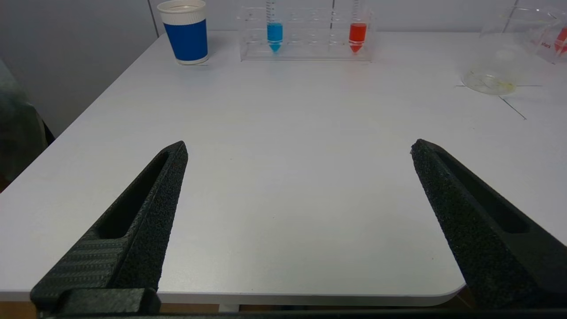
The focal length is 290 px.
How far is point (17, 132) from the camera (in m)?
0.926
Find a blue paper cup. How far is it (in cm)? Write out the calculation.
Location: (192, 42)
Opposite edges: (167, 33), (206, 31)
Span in pixels = sqrt((206 - 167)**2 + (33 - 31)**2) = 39 px
Physical span ~ 6.3 cm
Depth = focal length * physical span / span in pixels = 290 * 6.3 / 39 = 46.8 cm
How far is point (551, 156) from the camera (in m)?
0.316
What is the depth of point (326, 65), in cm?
50.2
